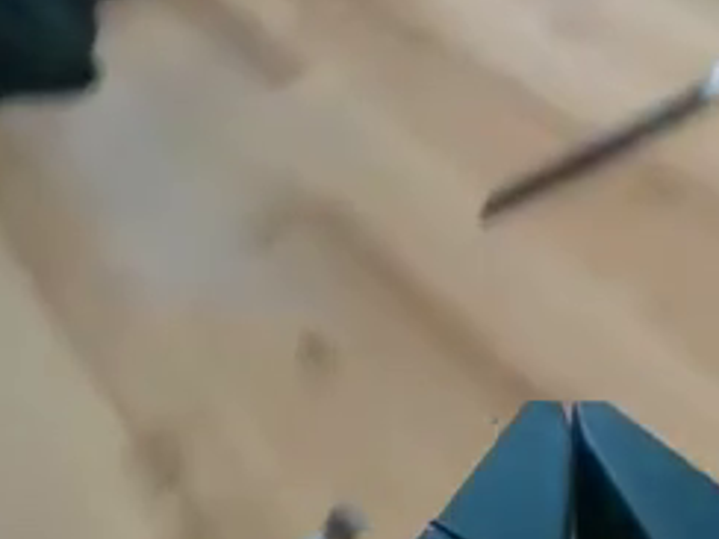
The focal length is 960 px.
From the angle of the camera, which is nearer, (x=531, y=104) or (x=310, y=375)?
(x=310, y=375)

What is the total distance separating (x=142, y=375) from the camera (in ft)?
1.291

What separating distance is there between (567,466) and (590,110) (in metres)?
0.335

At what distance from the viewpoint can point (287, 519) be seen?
0.322 meters

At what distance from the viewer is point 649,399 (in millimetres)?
298

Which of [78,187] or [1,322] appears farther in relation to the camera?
[78,187]

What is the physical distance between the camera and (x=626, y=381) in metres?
0.306

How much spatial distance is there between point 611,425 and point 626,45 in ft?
1.169

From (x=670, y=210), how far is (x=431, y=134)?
0.122 m

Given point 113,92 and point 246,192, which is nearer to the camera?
point 246,192

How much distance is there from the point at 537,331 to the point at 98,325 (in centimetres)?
19.4

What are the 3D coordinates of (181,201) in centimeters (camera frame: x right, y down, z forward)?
(-8.1, -3.1, 46.1)

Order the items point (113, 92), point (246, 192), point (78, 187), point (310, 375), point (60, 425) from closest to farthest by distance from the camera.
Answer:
point (310, 375) < point (60, 425) < point (246, 192) < point (78, 187) < point (113, 92)

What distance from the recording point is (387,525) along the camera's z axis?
1.003 ft

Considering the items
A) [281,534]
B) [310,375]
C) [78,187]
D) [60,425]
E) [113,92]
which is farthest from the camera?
[113,92]

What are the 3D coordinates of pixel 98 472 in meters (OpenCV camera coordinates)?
(-0.095, 0.075, 0.369)

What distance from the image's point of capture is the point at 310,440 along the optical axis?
0.340 m

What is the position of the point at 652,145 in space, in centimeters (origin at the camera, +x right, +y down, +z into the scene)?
(11.7, -5.0, 37.2)

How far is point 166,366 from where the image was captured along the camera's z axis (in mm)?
392

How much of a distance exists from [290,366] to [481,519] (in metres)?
0.296

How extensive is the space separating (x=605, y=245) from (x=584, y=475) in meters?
0.270

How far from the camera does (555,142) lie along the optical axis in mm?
394

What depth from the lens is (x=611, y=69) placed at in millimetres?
412
